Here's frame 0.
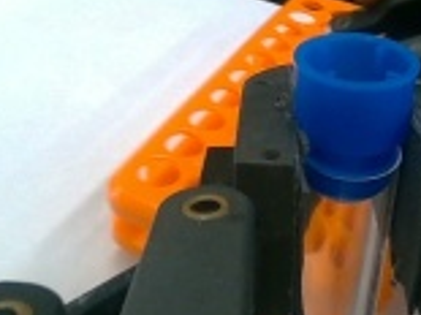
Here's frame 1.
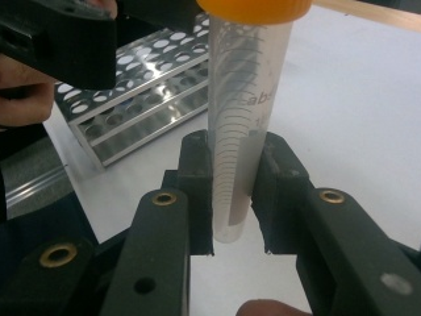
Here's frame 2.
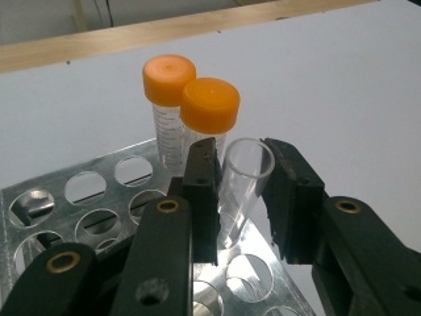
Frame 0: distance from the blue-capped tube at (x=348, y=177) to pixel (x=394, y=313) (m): 0.207
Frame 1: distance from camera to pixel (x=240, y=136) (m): 0.076
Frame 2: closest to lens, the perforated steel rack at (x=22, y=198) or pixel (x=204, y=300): pixel (x=204, y=300)
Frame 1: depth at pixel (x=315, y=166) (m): 0.271
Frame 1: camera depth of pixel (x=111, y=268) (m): 0.067
